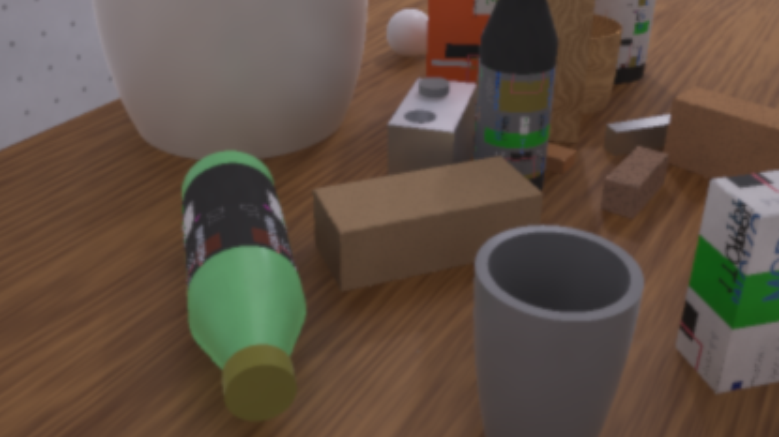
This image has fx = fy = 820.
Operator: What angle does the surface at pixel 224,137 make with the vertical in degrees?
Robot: 17°
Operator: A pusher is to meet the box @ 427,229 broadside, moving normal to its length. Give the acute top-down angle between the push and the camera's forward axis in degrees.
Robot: 21°
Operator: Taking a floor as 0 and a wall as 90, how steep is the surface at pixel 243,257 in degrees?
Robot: 1°
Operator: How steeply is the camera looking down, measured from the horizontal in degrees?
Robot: 31°
